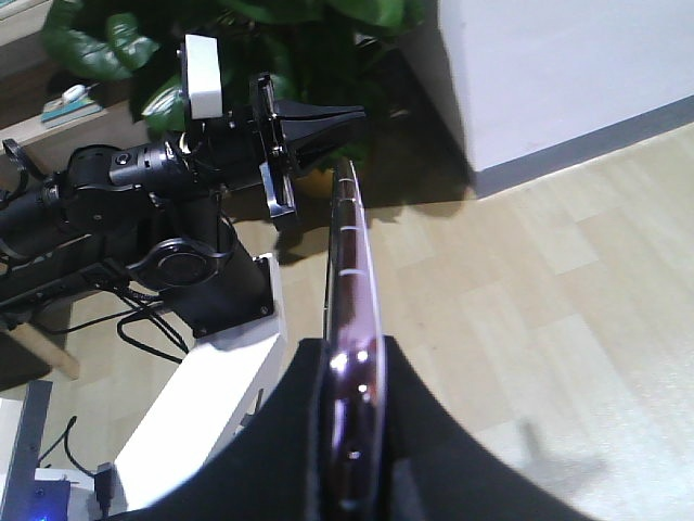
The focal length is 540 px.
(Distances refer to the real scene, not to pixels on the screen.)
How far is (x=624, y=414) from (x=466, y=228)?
0.616m

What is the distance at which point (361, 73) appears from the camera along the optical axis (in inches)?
53.98

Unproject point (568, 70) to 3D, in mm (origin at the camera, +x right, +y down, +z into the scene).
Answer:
(543, -425, 1314)

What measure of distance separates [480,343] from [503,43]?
70.4 centimetres

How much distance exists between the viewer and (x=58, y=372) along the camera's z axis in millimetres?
1530

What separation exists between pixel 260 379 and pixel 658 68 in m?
1.363

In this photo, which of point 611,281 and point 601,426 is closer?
point 601,426

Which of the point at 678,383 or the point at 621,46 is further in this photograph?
the point at 621,46

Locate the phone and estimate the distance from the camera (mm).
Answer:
(349, 282), 113 mm

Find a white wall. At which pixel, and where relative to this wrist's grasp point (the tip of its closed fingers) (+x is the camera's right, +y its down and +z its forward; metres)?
(564, 65), offset (0.528, -0.462, 1.183)

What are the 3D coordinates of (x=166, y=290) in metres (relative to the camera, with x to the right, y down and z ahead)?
(-0.158, 0.041, 0.479)

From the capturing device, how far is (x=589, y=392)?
1.186 meters

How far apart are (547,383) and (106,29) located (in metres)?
1.188

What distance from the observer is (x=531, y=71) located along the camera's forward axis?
4.239ft

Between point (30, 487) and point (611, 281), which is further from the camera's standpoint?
point (611, 281)

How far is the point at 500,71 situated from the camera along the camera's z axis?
4.175 ft

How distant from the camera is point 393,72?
2.047 metres

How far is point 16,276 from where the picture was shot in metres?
0.485

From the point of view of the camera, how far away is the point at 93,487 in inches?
18.75
